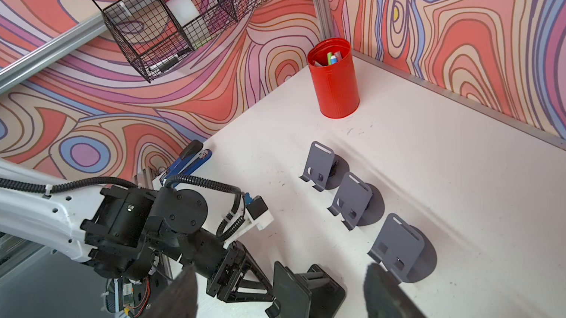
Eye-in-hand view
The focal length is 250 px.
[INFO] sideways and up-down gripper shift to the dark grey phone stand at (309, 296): 3.2 cm right / 23.0 cm down
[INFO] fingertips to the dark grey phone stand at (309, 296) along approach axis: 14.1 cm
